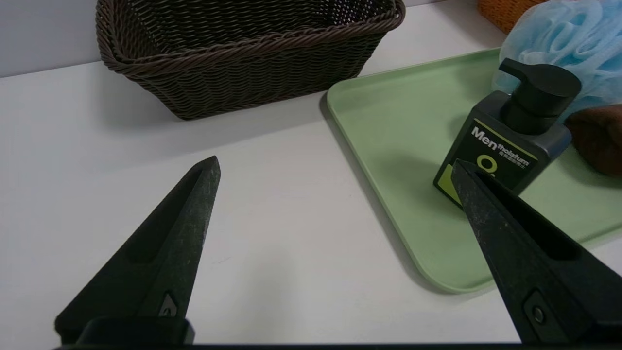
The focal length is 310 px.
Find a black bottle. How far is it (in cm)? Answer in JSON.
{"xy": [510, 140], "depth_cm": 21.4}
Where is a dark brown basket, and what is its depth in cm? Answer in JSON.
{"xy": [223, 55], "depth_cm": 27.2}
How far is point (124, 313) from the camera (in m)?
0.061
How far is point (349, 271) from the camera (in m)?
0.259
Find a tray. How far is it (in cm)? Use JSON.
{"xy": [400, 108], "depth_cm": 37.4}
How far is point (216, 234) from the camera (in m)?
0.278
